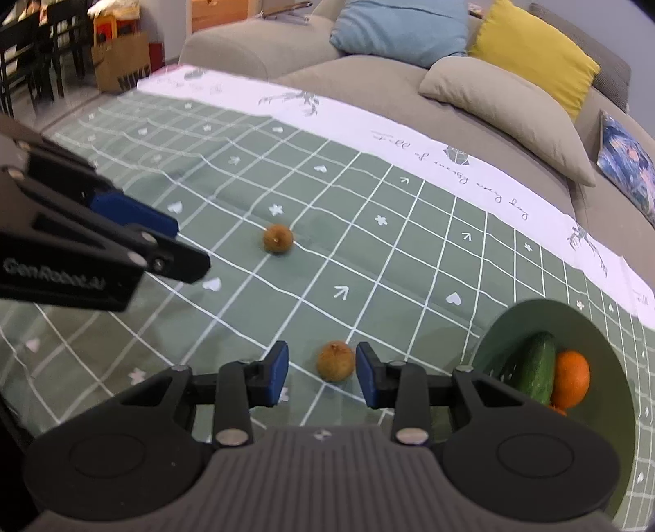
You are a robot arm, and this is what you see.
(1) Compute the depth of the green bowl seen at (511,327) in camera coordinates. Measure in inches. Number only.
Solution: 7.2
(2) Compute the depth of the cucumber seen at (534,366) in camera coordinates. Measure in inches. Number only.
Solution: 6.9
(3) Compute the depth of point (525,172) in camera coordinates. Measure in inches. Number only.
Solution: 18.4
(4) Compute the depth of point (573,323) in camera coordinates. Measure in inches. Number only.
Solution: 7.1
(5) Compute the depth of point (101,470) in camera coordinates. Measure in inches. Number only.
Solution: 1.4
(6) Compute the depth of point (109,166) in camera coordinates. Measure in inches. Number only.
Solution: 12.2
